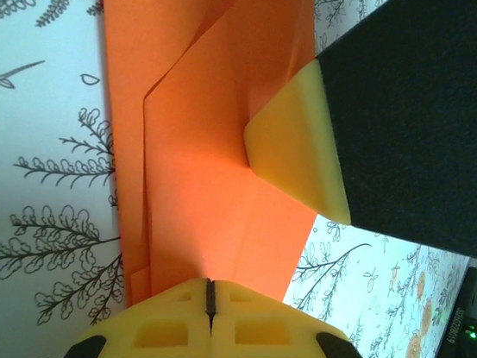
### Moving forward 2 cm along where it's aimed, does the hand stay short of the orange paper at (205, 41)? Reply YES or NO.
YES

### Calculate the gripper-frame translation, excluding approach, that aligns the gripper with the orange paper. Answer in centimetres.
0 cm left, then 6 cm up

